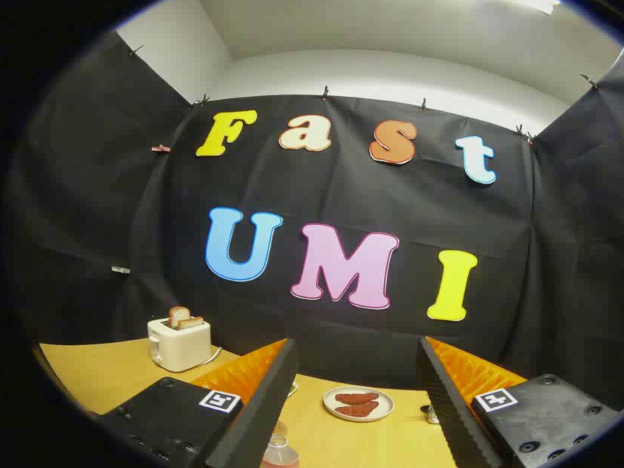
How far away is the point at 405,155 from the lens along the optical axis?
92.5cm

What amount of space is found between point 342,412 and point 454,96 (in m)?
1.754

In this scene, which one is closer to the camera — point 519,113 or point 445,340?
point 445,340

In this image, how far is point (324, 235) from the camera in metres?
0.875

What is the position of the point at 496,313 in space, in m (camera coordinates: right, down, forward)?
(0.672, 0.348, 0.679)

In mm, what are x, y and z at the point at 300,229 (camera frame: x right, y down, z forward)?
(-44, -21, 899)

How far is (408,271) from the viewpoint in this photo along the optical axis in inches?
31.10

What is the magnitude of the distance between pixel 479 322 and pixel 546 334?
0.300 metres

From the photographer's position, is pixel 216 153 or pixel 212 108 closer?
pixel 216 153

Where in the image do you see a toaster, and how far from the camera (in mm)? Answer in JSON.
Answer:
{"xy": [179, 342], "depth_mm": 565}

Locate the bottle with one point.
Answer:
[279,457]

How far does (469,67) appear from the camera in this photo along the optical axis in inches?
43.53

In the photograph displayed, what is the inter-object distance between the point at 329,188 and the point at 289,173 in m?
0.189

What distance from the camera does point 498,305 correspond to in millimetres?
686

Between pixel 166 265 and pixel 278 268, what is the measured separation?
0.571 metres

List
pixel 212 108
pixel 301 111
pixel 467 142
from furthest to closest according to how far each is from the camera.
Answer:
pixel 212 108 > pixel 301 111 > pixel 467 142

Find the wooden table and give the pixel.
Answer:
(357,460)

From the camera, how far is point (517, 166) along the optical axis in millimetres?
804

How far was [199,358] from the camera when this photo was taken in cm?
64.2

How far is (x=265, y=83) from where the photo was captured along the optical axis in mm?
1309
